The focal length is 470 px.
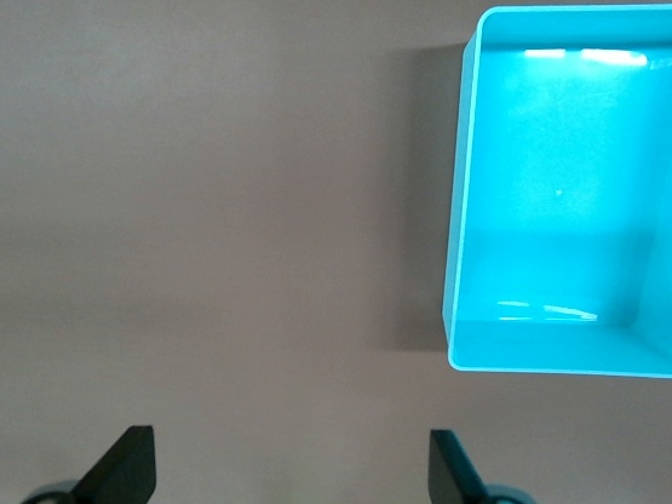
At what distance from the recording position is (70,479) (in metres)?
0.648

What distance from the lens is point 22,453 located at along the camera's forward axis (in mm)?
642

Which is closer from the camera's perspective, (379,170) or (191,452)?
(379,170)

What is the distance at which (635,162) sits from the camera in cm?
49.3

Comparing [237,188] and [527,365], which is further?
[237,188]

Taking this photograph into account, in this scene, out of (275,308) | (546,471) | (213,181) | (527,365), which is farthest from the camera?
(546,471)

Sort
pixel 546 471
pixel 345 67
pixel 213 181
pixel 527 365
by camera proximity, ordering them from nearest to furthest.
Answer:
1. pixel 527 365
2. pixel 345 67
3. pixel 213 181
4. pixel 546 471

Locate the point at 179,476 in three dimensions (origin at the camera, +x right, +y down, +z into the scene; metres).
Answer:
(-0.218, 0.314, 0.636)

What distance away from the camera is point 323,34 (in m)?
0.480

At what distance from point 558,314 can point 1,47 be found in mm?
683

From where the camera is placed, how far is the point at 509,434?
586 mm

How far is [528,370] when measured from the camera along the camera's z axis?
1.454 ft

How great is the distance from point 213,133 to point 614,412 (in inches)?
22.79

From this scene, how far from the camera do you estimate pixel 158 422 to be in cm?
61.4

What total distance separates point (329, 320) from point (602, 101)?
371 mm

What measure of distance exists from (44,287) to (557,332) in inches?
24.18

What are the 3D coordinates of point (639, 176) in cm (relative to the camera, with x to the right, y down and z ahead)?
(31.8, -7.9, 49.5)

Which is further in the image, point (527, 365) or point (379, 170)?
point (379, 170)

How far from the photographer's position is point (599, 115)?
1.586ft

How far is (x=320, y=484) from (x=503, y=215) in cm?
42.4

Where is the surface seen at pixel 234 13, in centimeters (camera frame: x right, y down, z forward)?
(-10.3, -24.1, 47.9)

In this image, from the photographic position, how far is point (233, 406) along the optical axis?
0.600 m

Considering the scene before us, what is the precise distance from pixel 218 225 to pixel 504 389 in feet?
1.299
